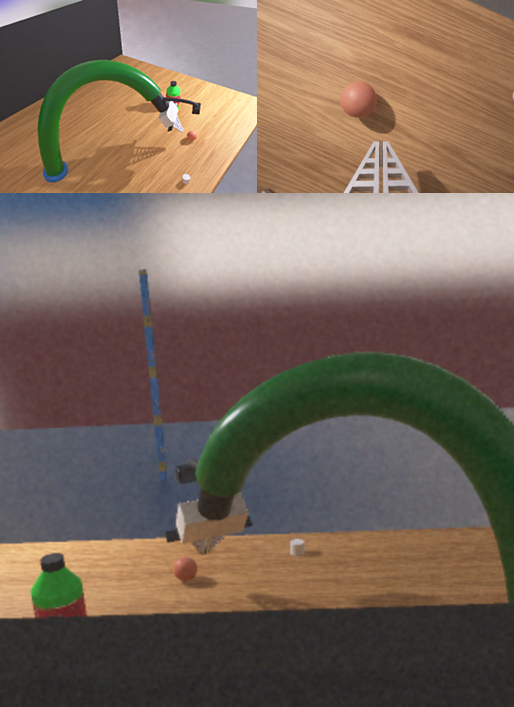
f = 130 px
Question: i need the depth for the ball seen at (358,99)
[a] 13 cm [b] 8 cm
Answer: a

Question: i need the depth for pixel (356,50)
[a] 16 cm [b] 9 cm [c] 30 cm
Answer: a

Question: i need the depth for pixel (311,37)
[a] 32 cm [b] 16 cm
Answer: b

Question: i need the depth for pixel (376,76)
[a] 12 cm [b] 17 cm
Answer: b

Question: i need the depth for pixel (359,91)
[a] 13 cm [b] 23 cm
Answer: a

